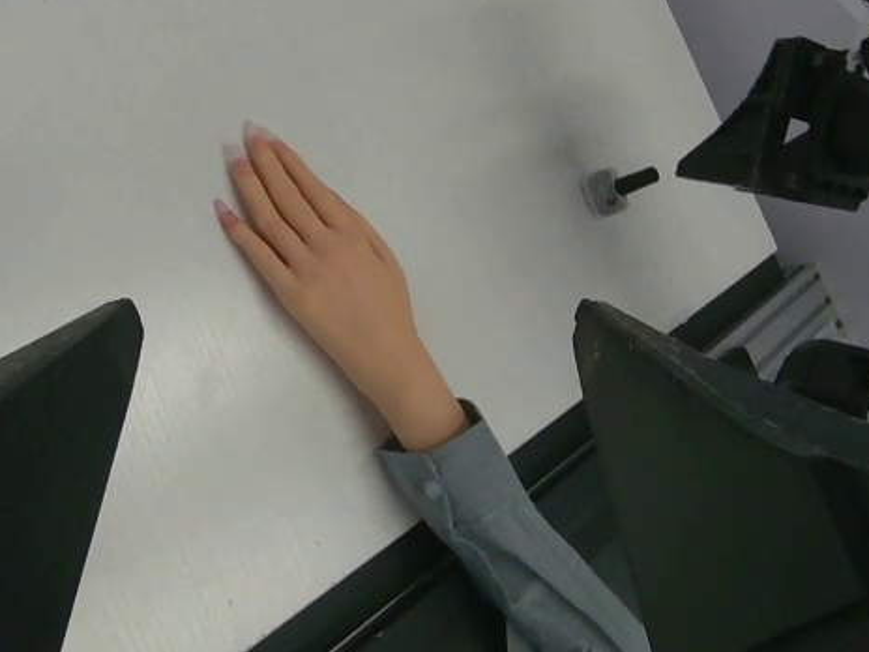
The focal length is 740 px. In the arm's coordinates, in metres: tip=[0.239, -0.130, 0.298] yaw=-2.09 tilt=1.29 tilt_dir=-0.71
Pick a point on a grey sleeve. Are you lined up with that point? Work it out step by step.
Grey sleeve: at (463, 488)
Going straight down, the gripper lands at: (58, 419)
Offset right in the image: about 0.221 m
Offset up in the image: about -0.032 m
Image right, in the arm's axes = (cos(yaw), sin(yaw)) = (cos(-2.09), sin(-2.09)) = (-0.496, -0.868)
Image up, in the arm's axes = (-sin(yaw), cos(yaw)) = (0.868, -0.496)
Move = offset right * image right + offset up * image up = 0.221 * (-0.496, -0.868) + (-0.032) * (0.868, -0.496) = (-0.137, -0.176) m
Goal = tip + move = (0.239, -0.130) + (-0.137, -0.176) = (0.102, -0.306) m
Length of the move = sqrt((-0.137)^2 + (-0.176)^2) = 0.223 m
Lined up (within 0.02 m)? 0.223 >= 0.02, so no
